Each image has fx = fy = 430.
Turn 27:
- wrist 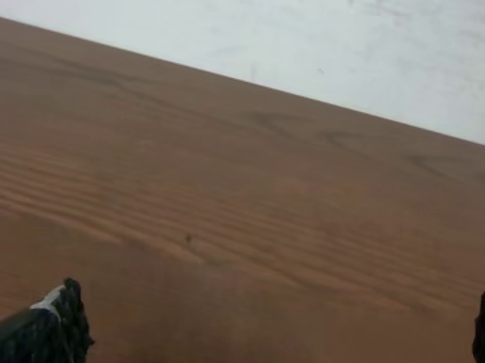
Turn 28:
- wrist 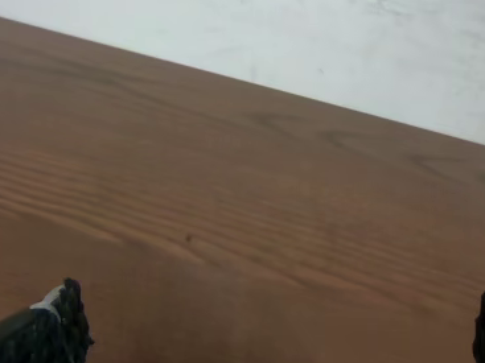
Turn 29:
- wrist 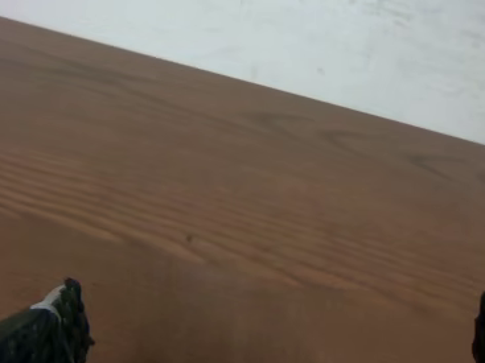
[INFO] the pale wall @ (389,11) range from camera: 52 centimeters
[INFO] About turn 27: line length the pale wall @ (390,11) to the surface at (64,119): 40 centimeters
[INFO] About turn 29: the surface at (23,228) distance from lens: 32 centimeters
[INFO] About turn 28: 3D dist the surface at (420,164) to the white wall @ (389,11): 20 centimeters
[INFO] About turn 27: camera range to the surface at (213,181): 41 centimeters
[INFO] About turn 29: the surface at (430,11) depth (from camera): 51 centimeters
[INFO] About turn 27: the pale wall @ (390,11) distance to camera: 52 centimeters
